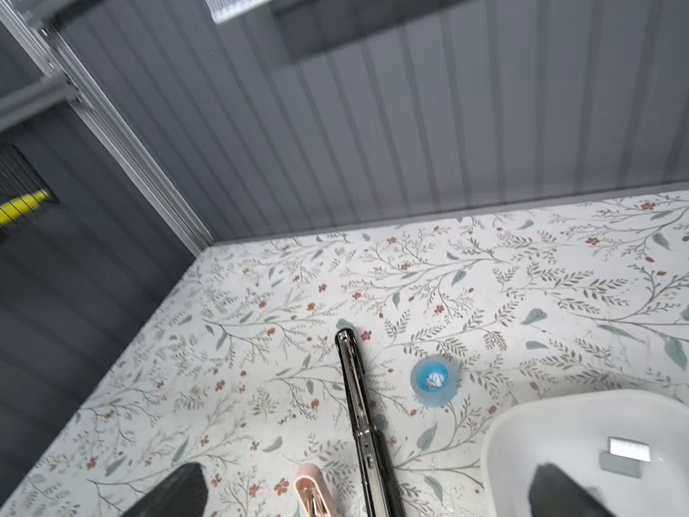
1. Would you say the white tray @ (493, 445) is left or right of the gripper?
right
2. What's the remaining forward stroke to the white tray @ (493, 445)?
~13.1cm
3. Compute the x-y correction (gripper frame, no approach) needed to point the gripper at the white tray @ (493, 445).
right: 10.6cm, then down: 14.4cm
